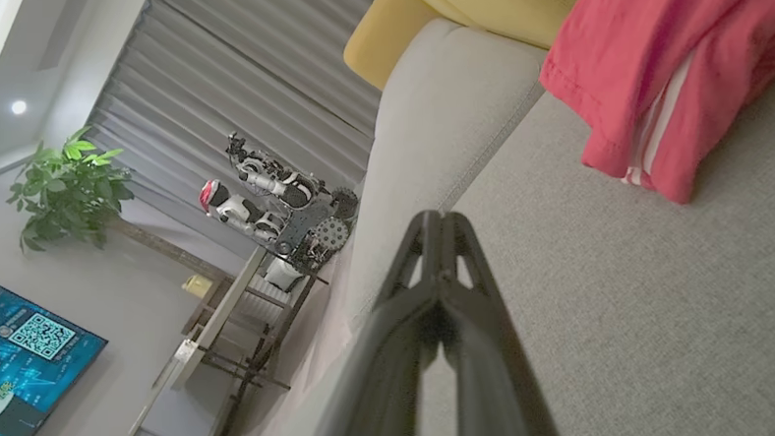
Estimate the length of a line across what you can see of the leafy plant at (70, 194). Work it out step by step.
Real span: about 62.0 cm
Edges: (56, 150), (85, 240)
Span in the image = sqrt((85 - 56)^2 + (240 - 150)^2) = 95 px
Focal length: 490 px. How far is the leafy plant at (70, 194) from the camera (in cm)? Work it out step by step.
Distance = focal length * real span / span in the image = 490 * 62.0 / 95 = 319.8 cm
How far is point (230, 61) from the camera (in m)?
3.665
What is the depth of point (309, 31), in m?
3.634
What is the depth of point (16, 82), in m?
3.146
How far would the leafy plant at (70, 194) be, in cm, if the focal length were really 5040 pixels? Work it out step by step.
Distance = focal length * real span / span in the image = 5040 * 62.0 / 95 = 3289.3 cm
